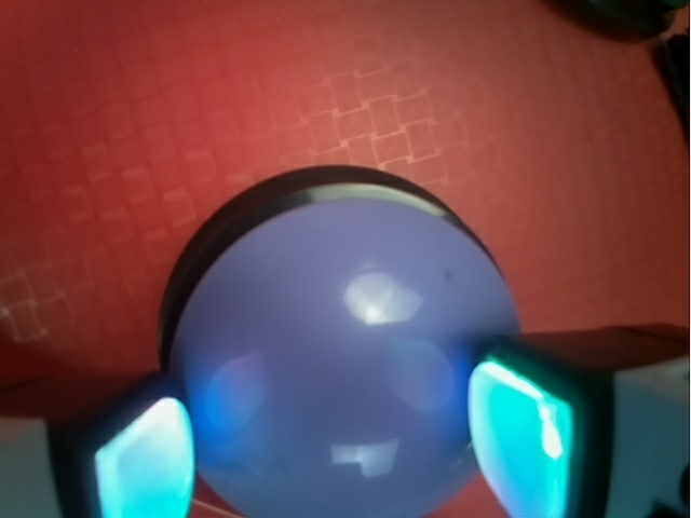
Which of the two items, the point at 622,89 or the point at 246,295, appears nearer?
the point at 246,295

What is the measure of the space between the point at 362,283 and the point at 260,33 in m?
0.070

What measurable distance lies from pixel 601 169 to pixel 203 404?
0.408ft

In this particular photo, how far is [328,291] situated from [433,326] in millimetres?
19

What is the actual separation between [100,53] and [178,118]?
0.026 m

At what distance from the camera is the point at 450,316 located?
63mm

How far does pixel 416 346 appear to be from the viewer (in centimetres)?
6.2

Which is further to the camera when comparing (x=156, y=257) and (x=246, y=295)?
(x=156, y=257)

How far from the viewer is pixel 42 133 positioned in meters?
0.083

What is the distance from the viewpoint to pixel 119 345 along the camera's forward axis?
90 millimetres

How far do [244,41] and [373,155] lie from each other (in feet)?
0.141

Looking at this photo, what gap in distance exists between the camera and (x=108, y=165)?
8.5 centimetres

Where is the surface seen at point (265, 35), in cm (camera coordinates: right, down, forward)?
(-1.6, -5.8, 8.7)

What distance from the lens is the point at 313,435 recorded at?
0.062 meters

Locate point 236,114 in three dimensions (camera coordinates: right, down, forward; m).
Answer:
(-0.023, -0.037, 0.088)

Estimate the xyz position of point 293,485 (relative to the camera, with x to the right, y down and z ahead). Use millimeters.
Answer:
(-6, 41, 64)

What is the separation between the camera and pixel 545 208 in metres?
0.101

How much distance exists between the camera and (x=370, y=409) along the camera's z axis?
62 mm

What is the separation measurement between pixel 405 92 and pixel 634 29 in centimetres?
8.1

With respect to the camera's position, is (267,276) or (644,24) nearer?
(267,276)

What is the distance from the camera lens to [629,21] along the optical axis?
0.092 meters
